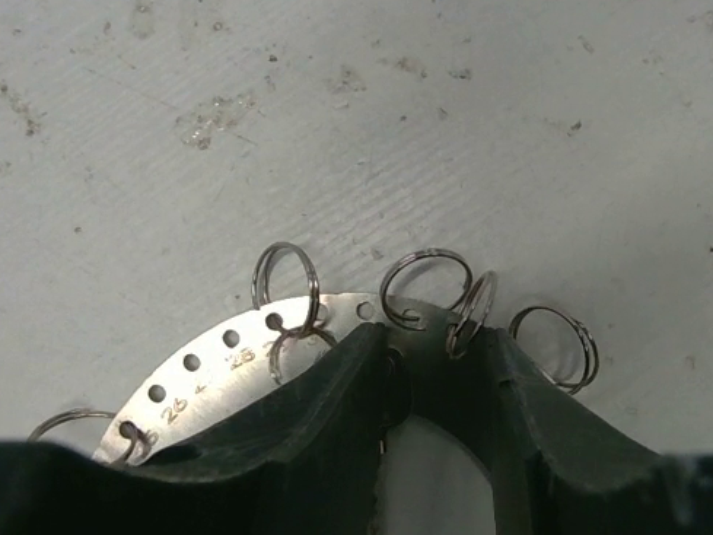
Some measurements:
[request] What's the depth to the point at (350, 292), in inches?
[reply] 6.4 in
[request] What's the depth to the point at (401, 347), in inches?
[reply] 6.2 in
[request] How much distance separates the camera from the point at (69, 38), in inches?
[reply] 6.9 in
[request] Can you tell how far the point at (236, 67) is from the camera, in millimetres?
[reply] 168 mm
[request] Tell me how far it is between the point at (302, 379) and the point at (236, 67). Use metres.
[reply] 0.094 m
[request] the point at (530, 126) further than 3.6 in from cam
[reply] yes
